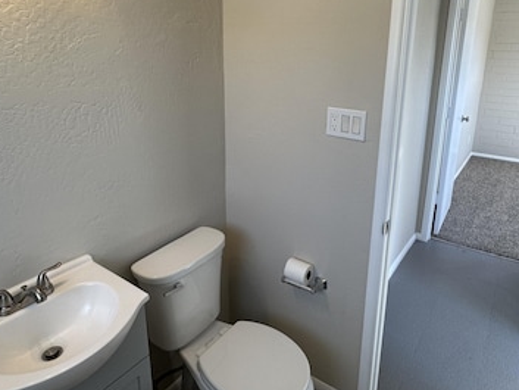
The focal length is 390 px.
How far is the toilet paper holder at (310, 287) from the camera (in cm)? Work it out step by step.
Edge pixels: (280, 280), (327, 281)
True size ≈ 20.3 cm
Apparent size = √((327 - 280)² + (281 - 280)²) = 47 px
Depth = focal length × true size / apparent size = 390 × 20.3 / 47 = 168.4 cm
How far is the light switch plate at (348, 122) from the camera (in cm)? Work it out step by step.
Edge pixels: (325, 124), (366, 124)
True size ≈ 14.9 cm
Apparent size = 366 - 325 = 41 px
Depth = focal length × true size / apparent size = 390 × 14.9 / 41 = 141.7 cm
